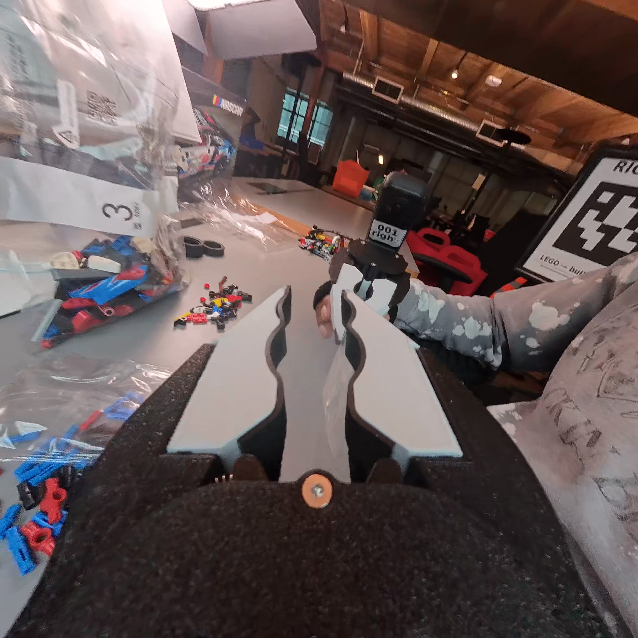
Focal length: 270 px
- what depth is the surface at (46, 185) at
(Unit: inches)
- ~7.6 inches.
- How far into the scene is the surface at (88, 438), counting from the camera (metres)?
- ~0.184 metres.
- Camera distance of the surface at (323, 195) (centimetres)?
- ~161.9 centimetres.
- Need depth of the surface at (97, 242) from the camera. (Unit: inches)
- ~9.7 inches.
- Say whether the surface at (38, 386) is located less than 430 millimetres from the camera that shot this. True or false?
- True.
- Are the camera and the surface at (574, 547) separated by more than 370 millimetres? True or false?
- False.
